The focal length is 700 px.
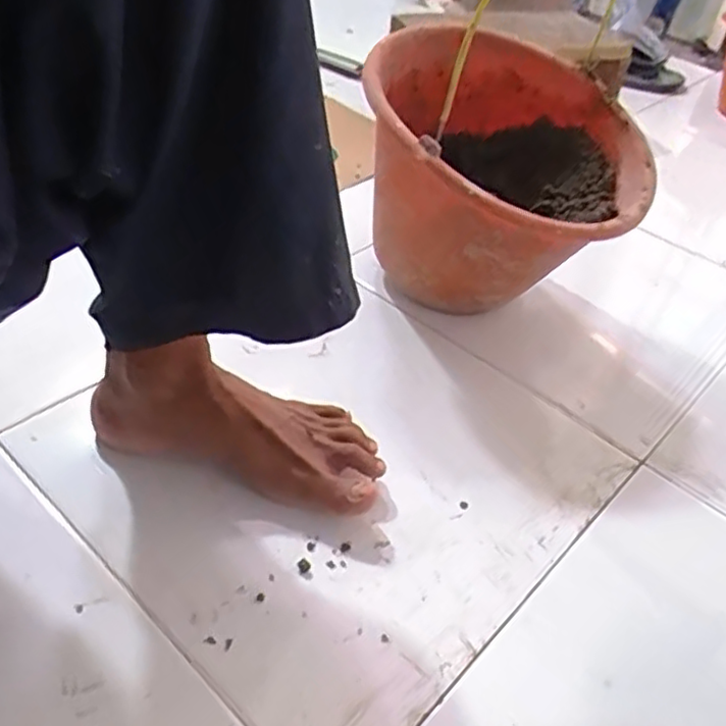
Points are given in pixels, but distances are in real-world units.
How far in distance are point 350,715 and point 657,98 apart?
160.5 centimetres

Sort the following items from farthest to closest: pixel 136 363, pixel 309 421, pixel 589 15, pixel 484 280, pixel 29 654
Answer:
pixel 589 15, pixel 484 280, pixel 309 421, pixel 136 363, pixel 29 654

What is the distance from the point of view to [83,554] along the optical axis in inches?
20.46

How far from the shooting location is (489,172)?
78.8 cm

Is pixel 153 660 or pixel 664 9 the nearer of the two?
pixel 153 660

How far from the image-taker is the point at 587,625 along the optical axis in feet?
1.690

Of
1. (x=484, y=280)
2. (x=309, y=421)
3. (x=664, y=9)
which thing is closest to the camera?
(x=309, y=421)

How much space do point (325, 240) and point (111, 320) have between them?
180 mm

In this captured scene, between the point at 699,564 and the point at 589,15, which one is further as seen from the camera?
the point at 589,15

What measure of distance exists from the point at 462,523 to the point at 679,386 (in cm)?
40.9

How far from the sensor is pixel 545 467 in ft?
2.050

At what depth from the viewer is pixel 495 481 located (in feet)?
2.004

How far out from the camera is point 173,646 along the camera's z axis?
47.4cm

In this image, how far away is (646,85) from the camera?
1669 millimetres

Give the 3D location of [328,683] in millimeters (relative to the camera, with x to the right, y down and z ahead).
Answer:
(-22, 211, 463)

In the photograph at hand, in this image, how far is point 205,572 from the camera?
51.6cm

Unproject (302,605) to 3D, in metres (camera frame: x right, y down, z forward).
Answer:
(-0.044, 0.174, 0.505)

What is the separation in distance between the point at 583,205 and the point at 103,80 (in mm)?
552

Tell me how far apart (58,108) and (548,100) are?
0.625 meters

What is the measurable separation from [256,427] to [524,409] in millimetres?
275

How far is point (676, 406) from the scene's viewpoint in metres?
0.851

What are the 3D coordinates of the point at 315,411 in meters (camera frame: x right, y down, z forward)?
(-0.041, 0.042, 0.608)

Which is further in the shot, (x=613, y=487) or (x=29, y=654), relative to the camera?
(x=613, y=487)
